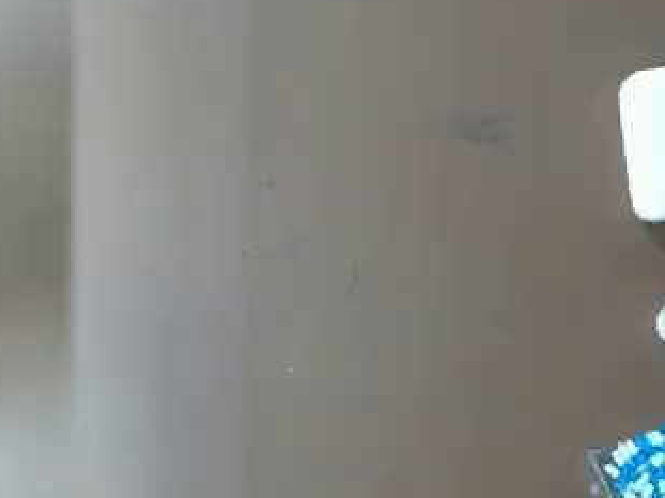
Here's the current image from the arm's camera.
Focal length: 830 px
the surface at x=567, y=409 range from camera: 24.1 inches
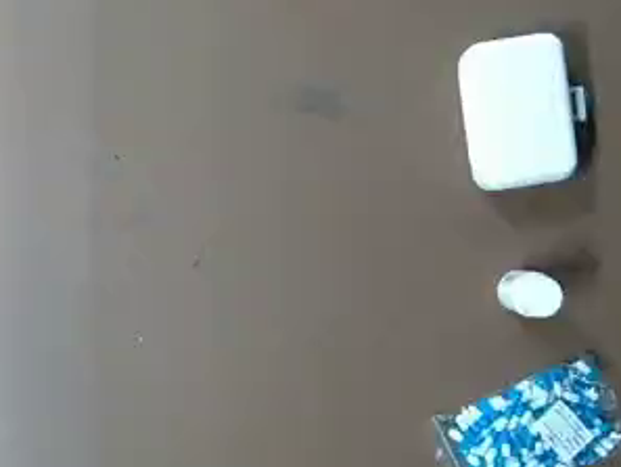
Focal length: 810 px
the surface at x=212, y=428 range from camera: 24.6 inches
